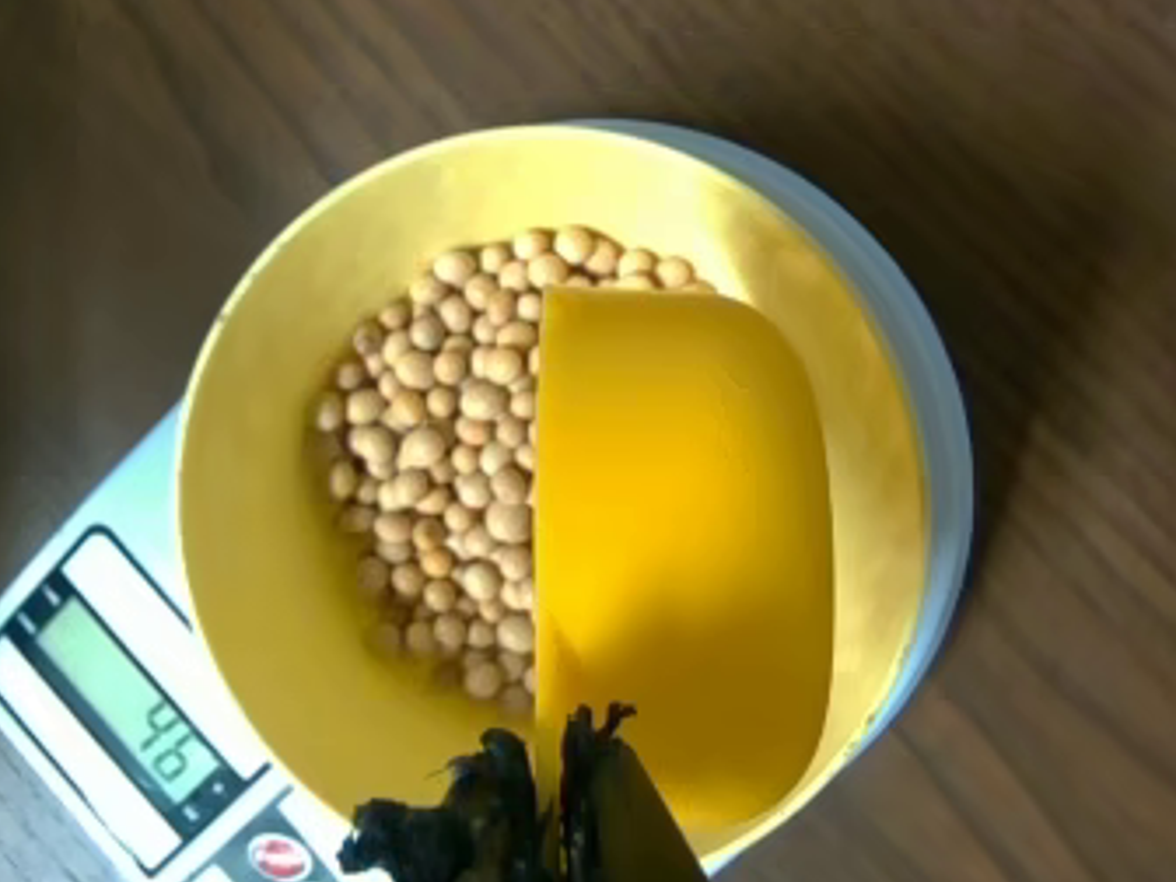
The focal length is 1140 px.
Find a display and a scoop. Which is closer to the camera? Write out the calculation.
Display: pixel (131, 708), depth ≈ 26.1 cm
Scoop: pixel (684, 540), depth ≈ 11.5 cm
Depths: 11.5 < 26.1
Answer: scoop
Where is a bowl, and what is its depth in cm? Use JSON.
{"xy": [351, 715], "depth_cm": 20.1}
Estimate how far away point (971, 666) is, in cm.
24.4
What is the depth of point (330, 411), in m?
0.209
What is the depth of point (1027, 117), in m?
0.235
